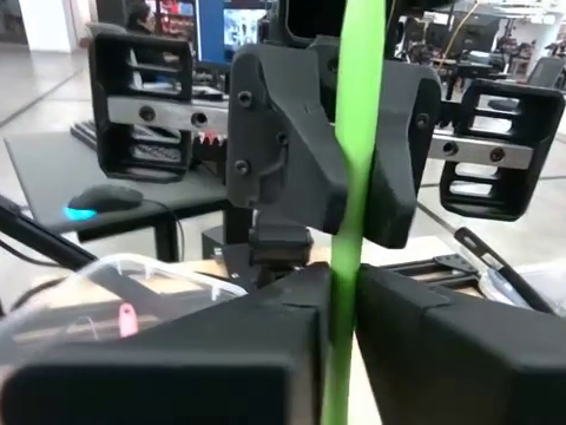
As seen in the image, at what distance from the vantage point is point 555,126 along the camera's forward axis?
146mm

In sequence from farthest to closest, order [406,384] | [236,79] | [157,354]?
[236,79] → [406,384] → [157,354]

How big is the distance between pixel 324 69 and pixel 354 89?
2.63 inches

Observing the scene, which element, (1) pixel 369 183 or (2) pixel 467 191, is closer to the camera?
(1) pixel 369 183

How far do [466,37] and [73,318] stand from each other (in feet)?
16.655

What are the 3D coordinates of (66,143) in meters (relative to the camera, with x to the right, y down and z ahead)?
(-0.571, -0.183, 1.040)

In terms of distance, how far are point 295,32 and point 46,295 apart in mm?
360

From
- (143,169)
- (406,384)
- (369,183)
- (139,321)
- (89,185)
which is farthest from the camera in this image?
(89,185)

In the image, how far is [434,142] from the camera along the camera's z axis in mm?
152

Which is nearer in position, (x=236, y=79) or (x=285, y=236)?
(x=236, y=79)

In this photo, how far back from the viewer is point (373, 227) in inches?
3.74

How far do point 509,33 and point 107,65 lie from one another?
215.49 inches

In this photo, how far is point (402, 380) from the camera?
0.070 m

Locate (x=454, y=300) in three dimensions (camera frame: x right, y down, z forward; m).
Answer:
(0.030, 0.016, 0.066)

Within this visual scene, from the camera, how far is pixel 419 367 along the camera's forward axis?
6.4 cm

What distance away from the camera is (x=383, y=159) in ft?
0.320

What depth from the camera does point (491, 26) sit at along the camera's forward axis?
428.3 cm

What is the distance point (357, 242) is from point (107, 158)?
120mm

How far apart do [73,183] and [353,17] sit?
0.871m

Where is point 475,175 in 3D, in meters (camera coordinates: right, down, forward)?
(0.088, -0.017, 0.169)

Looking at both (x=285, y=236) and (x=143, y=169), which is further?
(x=285, y=236)

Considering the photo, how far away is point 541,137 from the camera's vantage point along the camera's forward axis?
0.488 ft

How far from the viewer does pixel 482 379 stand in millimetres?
46
